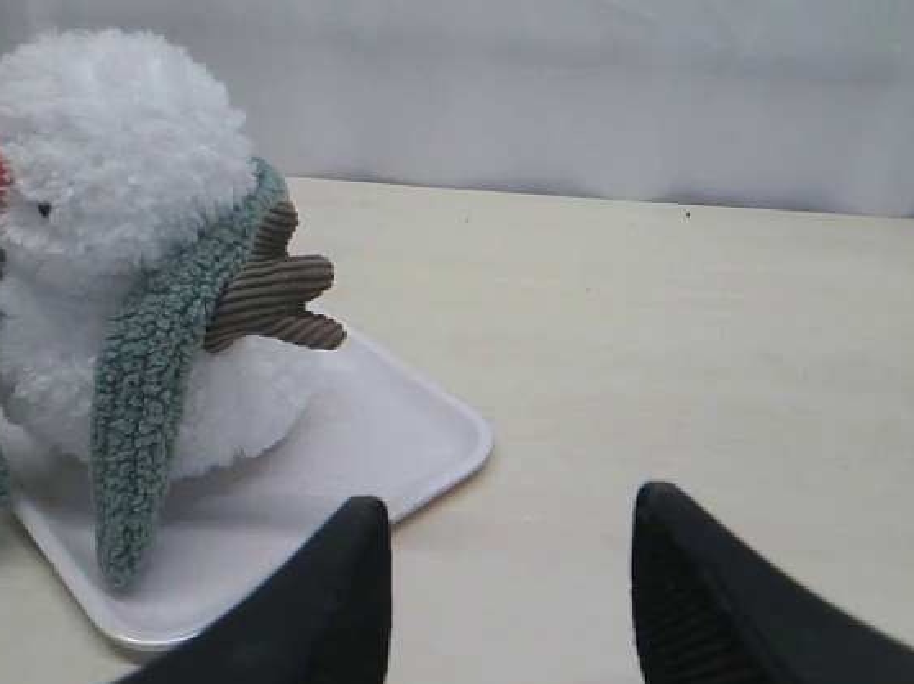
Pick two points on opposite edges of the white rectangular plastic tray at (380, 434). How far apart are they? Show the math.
Real size ≈ 20.7 cm
Opposite edges: (37, 542), (492, 436)
Size in pixels = √((492 − 37)² + (542 − 436)²) = 467 px
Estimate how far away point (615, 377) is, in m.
0.478
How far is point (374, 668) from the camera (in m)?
0.106
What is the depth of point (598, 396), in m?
0.460
